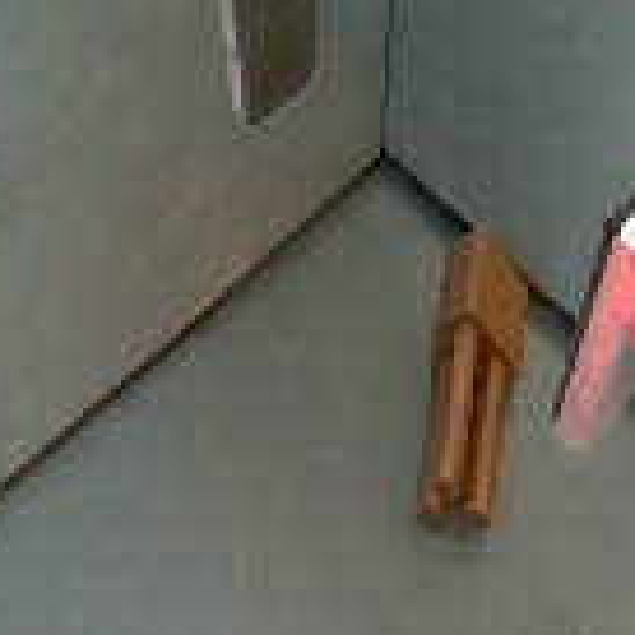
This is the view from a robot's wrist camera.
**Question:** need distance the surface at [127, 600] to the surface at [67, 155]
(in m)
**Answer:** Straight line: 0.149 meters.

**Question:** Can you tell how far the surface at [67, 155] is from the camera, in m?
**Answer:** Around 0.333 meters.

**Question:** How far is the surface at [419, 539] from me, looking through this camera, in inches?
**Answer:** The depth is 12.0 inches.

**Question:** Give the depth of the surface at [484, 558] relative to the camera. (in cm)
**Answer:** Estimated at 29.9 centimeters.

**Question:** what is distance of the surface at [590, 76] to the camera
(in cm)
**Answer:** The camera is 34.7 centimeters from the surface at [590, 76].

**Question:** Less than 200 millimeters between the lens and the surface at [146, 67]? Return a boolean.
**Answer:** False

